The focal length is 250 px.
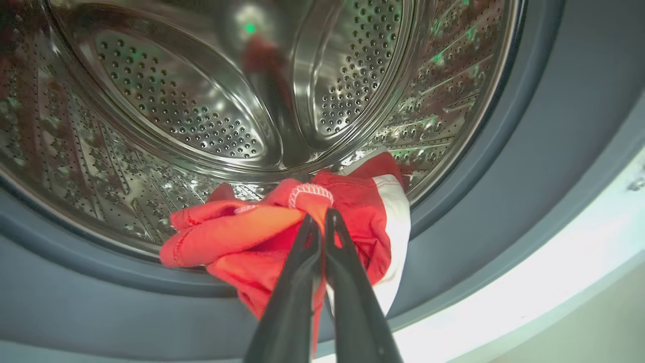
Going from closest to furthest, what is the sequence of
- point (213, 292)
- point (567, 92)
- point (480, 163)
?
point (567, 92), point (480, 163), point (213, 292)

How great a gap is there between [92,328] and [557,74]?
290mm

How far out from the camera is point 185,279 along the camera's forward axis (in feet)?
0.695

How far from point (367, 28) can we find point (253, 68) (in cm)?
18.6

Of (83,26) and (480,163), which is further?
(83,26)

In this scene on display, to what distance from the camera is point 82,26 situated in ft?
1.034

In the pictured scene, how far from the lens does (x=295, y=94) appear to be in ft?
1.333

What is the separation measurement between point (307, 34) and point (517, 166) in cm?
34.7

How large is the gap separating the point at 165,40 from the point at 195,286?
35.7cm

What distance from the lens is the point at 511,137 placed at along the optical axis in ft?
0.439

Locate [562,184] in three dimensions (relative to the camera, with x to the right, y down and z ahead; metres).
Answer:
(0.118, -0.005, 0.116)

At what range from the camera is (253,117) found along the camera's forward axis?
413mm

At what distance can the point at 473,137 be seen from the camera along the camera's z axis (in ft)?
0.513

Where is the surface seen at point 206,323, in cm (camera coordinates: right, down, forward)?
(-9.3, 10.2, 19.0)

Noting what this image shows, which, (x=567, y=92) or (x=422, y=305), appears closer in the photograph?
(x=567, y=92)

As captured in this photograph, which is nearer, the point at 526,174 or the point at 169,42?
the point at 526,174

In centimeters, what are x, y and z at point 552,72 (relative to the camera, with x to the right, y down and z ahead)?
(10.4, -5.6, 10.6)

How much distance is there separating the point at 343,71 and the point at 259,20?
0.144m

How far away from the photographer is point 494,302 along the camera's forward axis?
0.695 feet

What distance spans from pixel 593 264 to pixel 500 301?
0.073 meters

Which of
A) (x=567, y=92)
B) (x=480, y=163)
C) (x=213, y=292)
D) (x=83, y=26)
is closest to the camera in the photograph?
(x=567, y=92)

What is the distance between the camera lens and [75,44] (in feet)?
1.051

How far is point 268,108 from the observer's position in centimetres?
41.5
